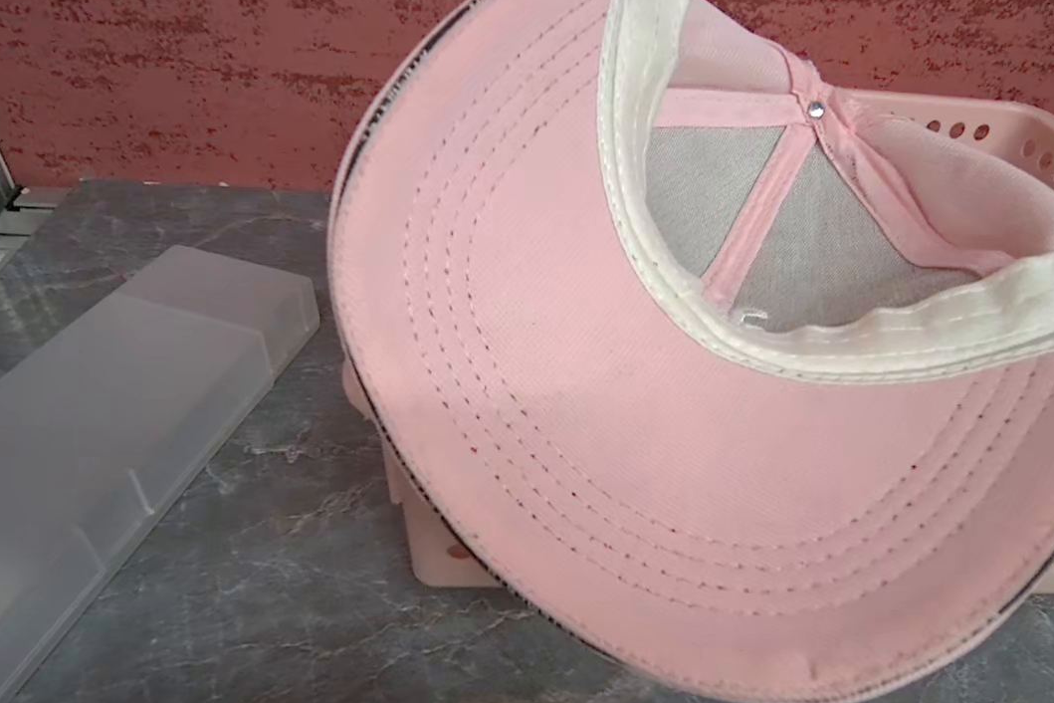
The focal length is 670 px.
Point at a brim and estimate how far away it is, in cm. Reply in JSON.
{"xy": [778, 535], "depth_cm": 14.1}
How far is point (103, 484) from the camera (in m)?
0.215
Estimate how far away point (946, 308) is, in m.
0.172
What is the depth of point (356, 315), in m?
0.140
